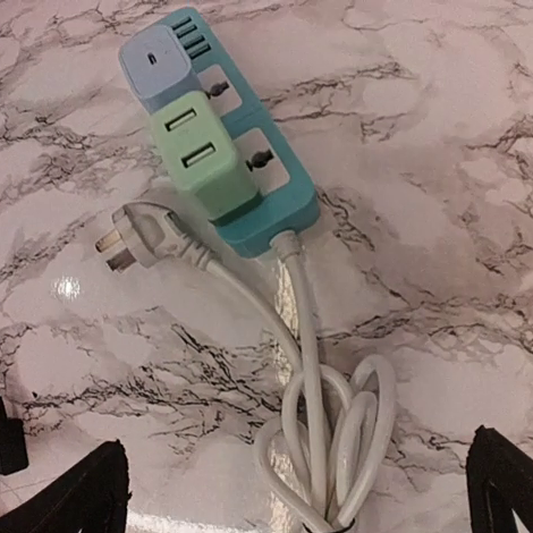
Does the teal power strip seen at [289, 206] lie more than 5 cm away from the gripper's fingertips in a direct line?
yes
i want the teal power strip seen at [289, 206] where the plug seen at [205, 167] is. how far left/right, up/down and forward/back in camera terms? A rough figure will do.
3 cm left / 1 cm up / 4 cm back
